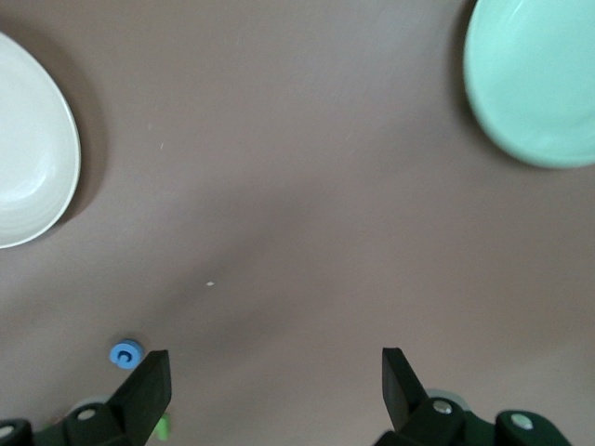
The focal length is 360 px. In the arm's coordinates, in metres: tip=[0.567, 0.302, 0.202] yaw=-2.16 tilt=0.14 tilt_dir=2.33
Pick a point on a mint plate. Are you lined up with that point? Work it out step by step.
Mint plate: pixel (539, 84)
Going straight down, the gripper lands at: (292, 234)
Gap right in the picture ≈ 0.224 m
Gap up in the picture ≈ 0.140 m
Picture right, in the arm's axes = (cos(yaw), sin(yaw)) = (cos(-2.16), sin(-2.16)) = (-0.556, -0.831)
Picture up, in the arm's axes = (-sin(yaw), cos(yaw)) = (0.831, -0.556)
Move = gap right × picture right + gap up × picture up = 0.224 × (-0.556, -0.831) + 0.140 × (0.831, -0.556) = (-0.008, -0.264) m
New position = tip + move = (0.567, 0.302) + (-0.008, -0.264) = (0.559, 0.038) m
Distance to move = √((-0.008)² + (-0.264)²) = 0.264 m
Lined up (within 0.02 m)? 0.264 ≥ 0.02, so no
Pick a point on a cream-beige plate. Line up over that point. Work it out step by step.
Cream-beige plate: pixel (29, 157)
Going straight down, the gripper lands at: (292, 234)
Gap right in the picture ≈ -0.245 m
Gap up in the picture ≈ 0.079 m
Picture right, in the arm's axes = (cos(yaw), sin(yaw)) = (cos(-2.16), sin(-2.16)) = (-0.556, -0.831)
Picture up, in the arm's axes = (-sin(yaw), cos(yaw)) = (0.831, -0.556)
Move = gap right × picture right + gap up × picture up = -0.245 × (-0.556, -0.831) + 0.079 × (0.831, -0.556) = (0.202, 0.160) m
New position = tip + move = (0.567, 0.302) + (0.202, 0.160) = (0.769, 0.462) m
Distance to move = √(0.202² + 0.160²) = 0.258 m
Lined up before the move (within 0.02 m)? 0.258 ≥ 0.02, so no
